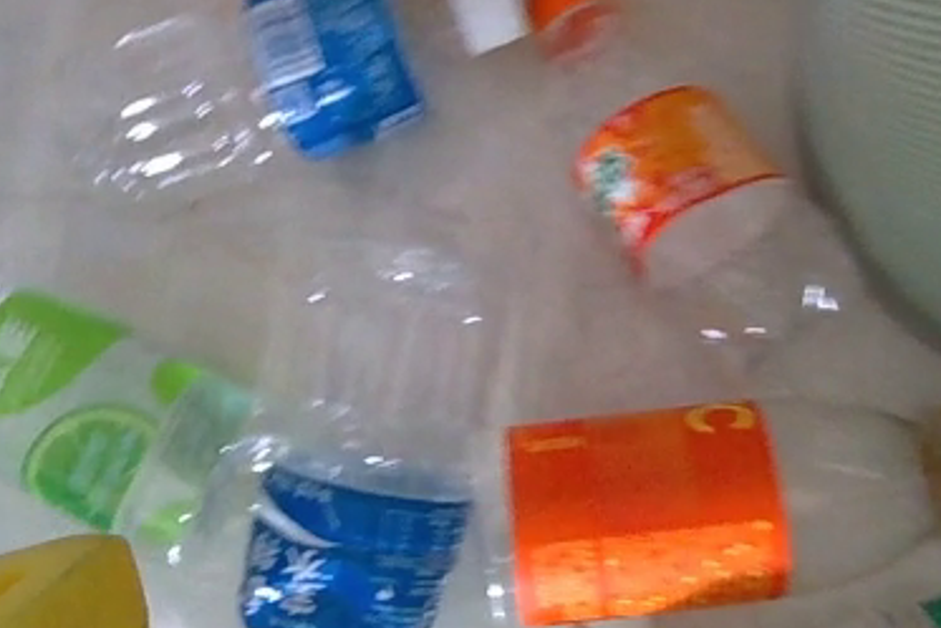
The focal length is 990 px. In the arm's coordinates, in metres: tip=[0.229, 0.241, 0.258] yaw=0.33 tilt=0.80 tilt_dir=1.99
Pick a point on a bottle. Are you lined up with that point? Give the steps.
Bottle: at (659, 510)
Spot straight below the gripper: (607, 566)
Gap right in the image ~ 0.014 m
Gap up in the image ~ 0.014 m
Image right, in the arm's axes = (cos(yaw), sin(yaw)) = (cos(0.33), sin(0.33)) = (0.946, 0.324)
Image up, in the arm's axes = (-sin(yaw), cos(yaw)) = (-0.324, 0.946)
Move = gap right * image right + gap up * image up = 0.014 * (0.946, 0.324) + 0.014 * (-0.324, 0.946) = (0.009, 0.018) m
Target = tip + move = (0.229, 0.241) + (0.009, 0.018) = (0.238, 0.259) m
Length of the move = sqrt(0.009**2 + 0.018**2) = 0.02012 m
Lined up (within 0.02 m)? 0.02012 >= 0.02, so no
